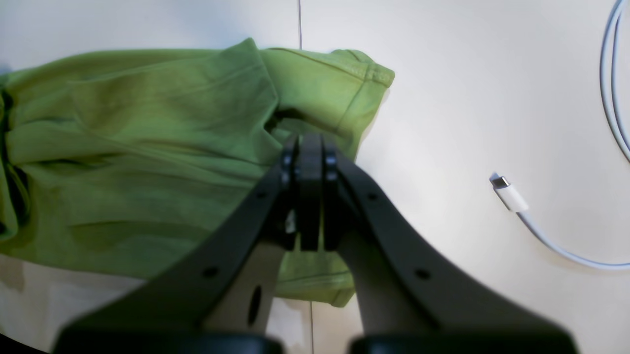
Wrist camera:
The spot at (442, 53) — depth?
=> 0.173 m
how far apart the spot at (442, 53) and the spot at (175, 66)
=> 0.168 m
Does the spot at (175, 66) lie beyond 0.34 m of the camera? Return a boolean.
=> false
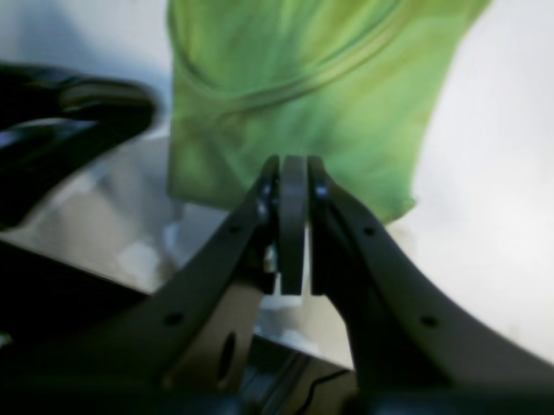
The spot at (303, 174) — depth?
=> 0.100 m
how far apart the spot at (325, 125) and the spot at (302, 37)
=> 0.056 m
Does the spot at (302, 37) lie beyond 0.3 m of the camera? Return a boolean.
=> false
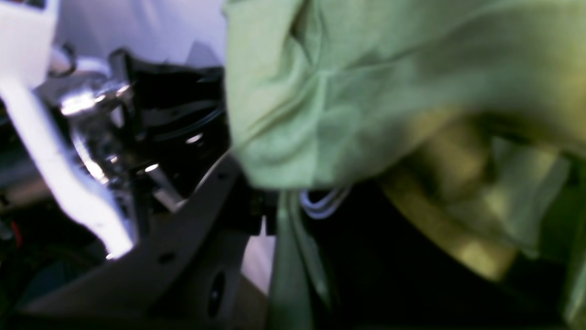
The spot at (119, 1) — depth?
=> 0.257 m
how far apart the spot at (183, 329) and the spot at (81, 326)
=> 0.014 m
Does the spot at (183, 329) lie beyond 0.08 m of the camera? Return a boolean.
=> false
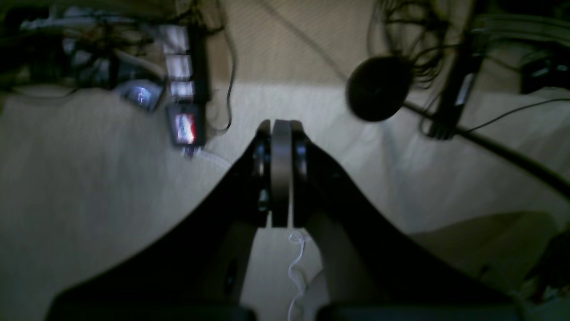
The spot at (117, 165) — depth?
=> 0.624 m
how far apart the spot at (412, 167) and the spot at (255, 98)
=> 0.514 m
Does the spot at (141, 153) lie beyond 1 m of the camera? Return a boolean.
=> false
